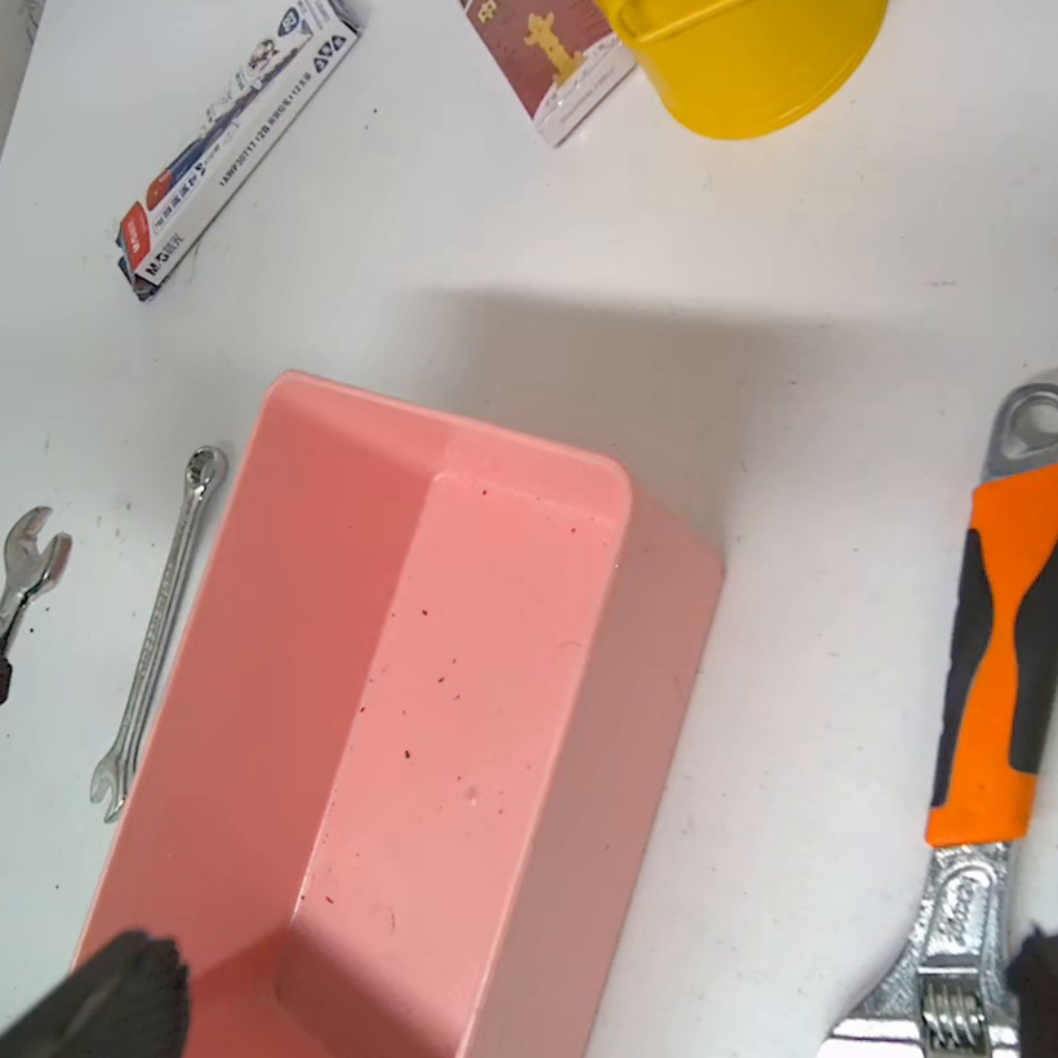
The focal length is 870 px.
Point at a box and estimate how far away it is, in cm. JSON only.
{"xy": [407, 752], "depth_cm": 33.3}
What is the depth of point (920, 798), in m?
0.24
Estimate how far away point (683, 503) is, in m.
0.30
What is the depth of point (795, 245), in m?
0.30
